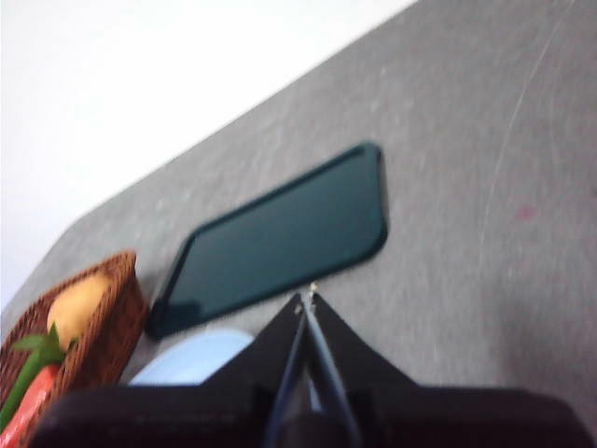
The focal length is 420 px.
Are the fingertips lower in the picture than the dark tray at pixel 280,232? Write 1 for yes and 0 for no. 1
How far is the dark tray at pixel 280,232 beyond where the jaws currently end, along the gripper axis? approximately 271 mm
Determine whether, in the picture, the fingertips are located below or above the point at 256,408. above
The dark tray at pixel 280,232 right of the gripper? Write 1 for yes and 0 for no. 0
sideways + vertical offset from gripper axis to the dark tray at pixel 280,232 25 mm left, 84 mm down
